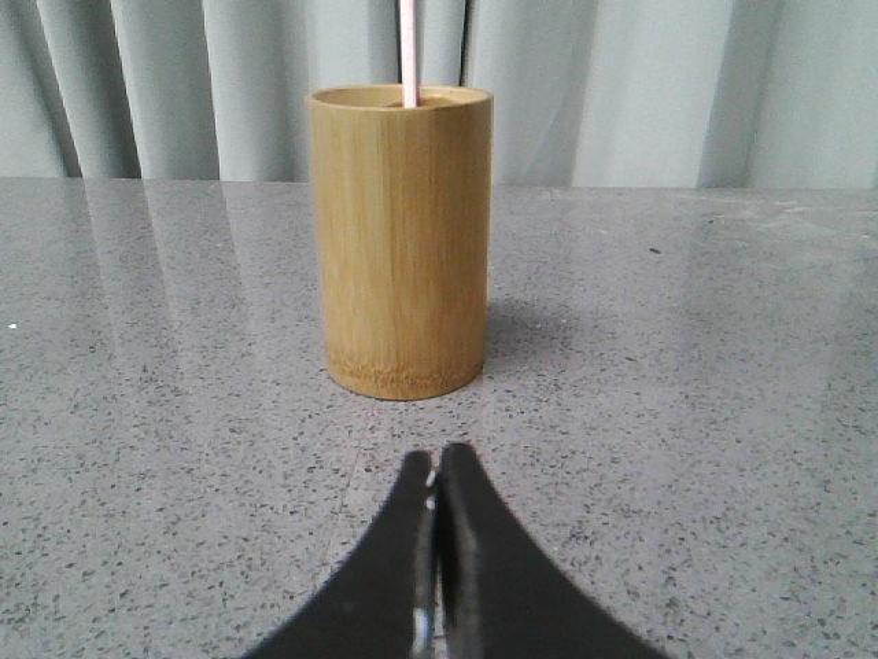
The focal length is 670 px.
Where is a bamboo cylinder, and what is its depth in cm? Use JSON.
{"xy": [401, 175], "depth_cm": 26.0}
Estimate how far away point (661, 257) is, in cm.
48.0
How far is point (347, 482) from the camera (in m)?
0.256
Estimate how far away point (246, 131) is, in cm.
68.1
